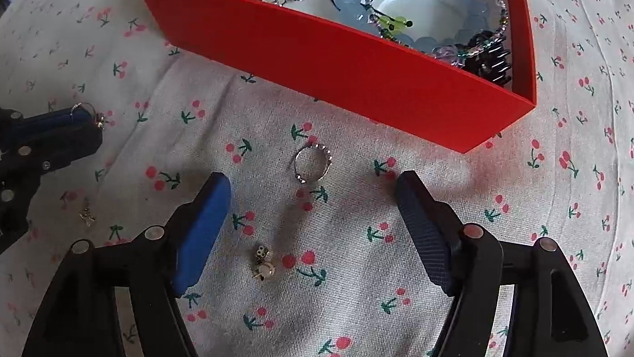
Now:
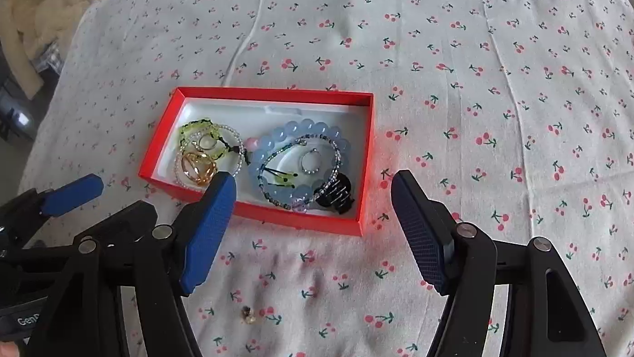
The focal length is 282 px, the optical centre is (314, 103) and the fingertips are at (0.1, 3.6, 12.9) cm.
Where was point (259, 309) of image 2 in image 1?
[284, 254]
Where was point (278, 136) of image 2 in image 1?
out of view
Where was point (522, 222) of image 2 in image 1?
[612, 187]
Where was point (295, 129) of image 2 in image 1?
out of view
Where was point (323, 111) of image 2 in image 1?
out of view
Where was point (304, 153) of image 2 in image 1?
[422, 2]
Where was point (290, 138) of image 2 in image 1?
out of view
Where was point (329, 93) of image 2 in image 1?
out of view
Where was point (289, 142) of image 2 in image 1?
out of view
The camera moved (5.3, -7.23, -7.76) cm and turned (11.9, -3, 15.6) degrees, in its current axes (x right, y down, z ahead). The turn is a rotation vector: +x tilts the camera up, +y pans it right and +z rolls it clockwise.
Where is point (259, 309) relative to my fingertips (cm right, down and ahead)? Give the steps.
Same point in image 1: (284, 254)
Lens distortion: too large to triangulate
Estimated depth ≈ 16.6 cm
Right of the camera ≈ -4.1 cm
Down from the camera ≈ 15.4 cm
Offset = (right, down, depth) − fingertips = (-4.1, 15.4, 16.6) − (0.1, 3.6, 12.9) = (-4.2, 11.8, 3.7) cm
Would the fingertips close on that exact spot? no
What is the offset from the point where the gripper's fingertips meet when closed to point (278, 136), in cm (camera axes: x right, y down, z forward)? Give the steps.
Same point in image 1: out of view, so can't triangulate
Estimated depth ≈ 20.8 cm
Right of the camera = (x − centre x) × depth / focal length = (278 − 314) × 20.8 / 282 = -2.7 cm
Down from the camera = (y − centre y) × depth / focal length = (136 − 103) × 20.8 / 282 = 2.4 cm
Offset = (right, down, depth) − fingertips = (-2.7, 2.4, 20.8) − (0.1, 3.6, 12.9) = (-2.8, -1.2, 7.9) cm
Would the fingertips close on that exact spot? no
